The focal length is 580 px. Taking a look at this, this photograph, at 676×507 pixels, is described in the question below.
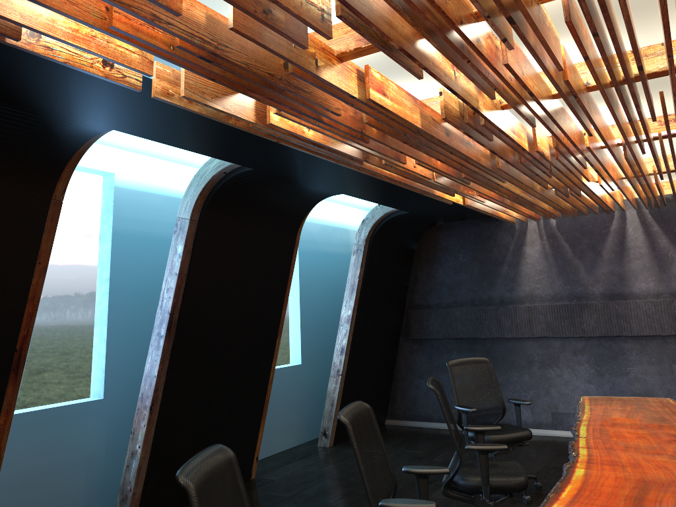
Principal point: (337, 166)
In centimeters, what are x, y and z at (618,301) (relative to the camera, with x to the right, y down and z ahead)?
(376, 180, 774)

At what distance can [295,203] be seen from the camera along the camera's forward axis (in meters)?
6.33

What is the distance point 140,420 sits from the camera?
5.16m

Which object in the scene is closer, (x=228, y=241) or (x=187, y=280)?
(x=187, y=280)

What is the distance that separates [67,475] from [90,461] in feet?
0.77

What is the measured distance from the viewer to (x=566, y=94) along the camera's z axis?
3334mm

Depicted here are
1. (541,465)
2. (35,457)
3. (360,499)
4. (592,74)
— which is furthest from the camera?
(541,465)

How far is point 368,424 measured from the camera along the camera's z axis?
353 cm

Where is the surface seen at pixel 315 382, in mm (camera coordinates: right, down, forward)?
(-336, 3186, 8544)

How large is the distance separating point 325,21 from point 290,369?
664 centimetres

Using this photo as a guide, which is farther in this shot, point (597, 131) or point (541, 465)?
point (541, 465)

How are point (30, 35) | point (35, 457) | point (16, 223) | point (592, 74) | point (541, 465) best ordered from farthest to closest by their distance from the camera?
1. point (541, 465)
2. point (35, 457)
3. point (16, 223)
4. point (592, 74)
5. point (30, 35)

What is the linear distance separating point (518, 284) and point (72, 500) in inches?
241

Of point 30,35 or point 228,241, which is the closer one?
point 30,35

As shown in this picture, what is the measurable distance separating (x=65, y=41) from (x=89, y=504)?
4753 mm

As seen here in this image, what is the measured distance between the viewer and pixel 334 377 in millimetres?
7919

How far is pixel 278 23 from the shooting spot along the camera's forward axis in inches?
93.7

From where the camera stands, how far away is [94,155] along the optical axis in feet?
19.4

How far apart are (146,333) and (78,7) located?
4.68 m

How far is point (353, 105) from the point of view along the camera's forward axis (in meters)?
3.34

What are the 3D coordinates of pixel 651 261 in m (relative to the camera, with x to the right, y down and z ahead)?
(4.13, 1.25, 7.64)

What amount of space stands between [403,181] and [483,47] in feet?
9.20

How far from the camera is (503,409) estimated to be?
6.03 metres
